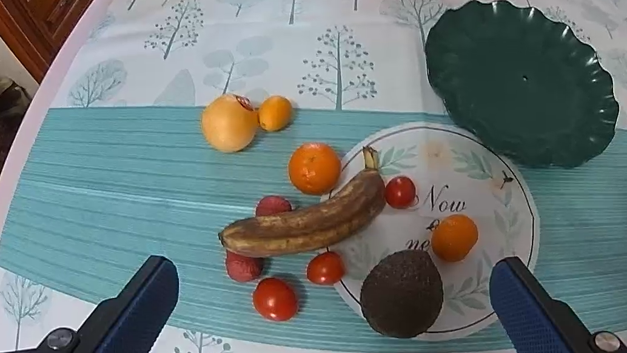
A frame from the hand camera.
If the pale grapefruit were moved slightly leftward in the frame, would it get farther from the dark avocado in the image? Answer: Yes.
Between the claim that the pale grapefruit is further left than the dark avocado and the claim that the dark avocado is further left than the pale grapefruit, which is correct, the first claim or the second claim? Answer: The first claim.
